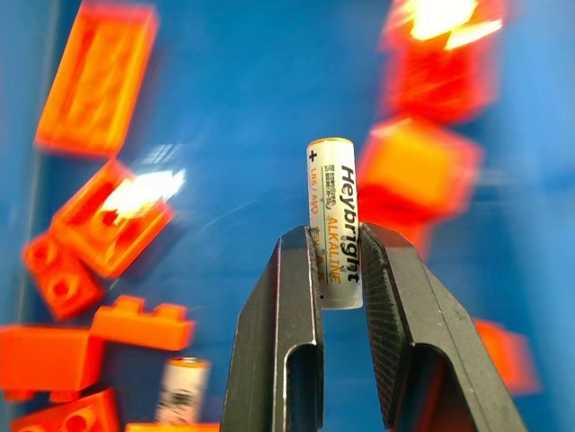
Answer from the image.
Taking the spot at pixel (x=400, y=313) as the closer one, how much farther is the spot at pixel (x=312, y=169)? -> about 0.039 metres
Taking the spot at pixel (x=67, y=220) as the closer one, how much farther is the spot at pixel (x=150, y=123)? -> about 0.022 metres
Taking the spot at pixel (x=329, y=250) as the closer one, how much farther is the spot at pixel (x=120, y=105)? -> about 0.049 metres
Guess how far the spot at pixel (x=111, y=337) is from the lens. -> about 0.123 metres
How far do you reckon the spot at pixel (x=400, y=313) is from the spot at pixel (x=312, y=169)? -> about 0.052 metres
